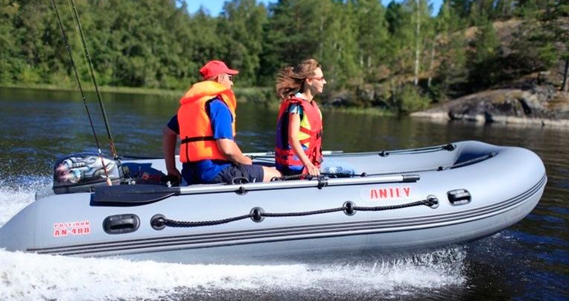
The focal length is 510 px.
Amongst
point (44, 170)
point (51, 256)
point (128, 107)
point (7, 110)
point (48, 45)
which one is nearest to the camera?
point (51, 256)

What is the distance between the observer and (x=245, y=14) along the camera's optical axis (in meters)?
58.3

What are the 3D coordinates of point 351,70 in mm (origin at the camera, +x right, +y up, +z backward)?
(4603, 5469, -34928)

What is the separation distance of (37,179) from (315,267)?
4270mm

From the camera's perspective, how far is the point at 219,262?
13.1ft

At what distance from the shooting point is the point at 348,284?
4104 mm

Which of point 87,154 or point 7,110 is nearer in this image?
point 87,154

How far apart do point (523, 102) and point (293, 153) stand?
2341 centimetres

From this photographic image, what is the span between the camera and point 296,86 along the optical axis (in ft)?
14.3

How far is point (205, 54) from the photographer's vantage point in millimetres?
52580

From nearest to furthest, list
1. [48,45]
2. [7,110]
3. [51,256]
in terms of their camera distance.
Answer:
1. [51,256]
2. [7,110]
3. [48,45]

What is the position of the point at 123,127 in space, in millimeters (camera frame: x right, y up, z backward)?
(-4411, 621, -14002)

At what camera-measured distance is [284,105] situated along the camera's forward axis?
171 inches

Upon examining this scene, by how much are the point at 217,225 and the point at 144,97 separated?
31.1 meters

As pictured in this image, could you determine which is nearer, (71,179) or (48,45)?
(71,179)

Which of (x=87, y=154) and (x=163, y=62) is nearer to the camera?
(x=87, y=154)

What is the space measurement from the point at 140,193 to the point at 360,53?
35.2m

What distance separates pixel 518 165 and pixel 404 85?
28.3 meters

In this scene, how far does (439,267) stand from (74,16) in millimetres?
4078

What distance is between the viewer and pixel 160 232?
3.83 metres

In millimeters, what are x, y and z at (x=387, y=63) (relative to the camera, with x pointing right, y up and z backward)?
(7203, 6059, -35703)

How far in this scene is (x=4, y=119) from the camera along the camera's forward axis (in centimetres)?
1365

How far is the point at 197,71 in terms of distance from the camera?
50.6 meters
